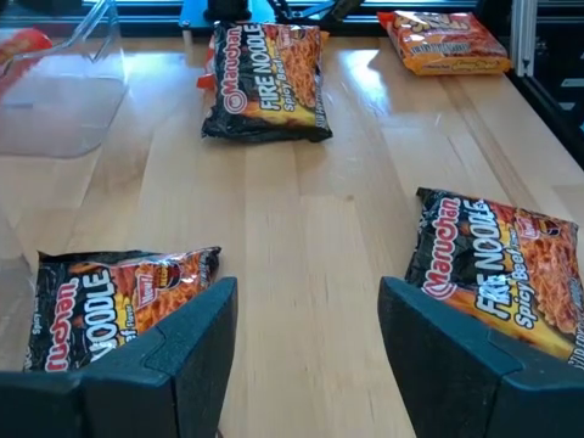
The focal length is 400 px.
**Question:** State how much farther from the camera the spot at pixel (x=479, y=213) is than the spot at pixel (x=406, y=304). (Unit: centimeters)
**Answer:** 21.2 cm

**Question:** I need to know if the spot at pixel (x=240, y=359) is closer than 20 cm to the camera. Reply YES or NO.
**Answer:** NO

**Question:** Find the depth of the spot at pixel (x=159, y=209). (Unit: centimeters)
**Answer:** 33.0 cm

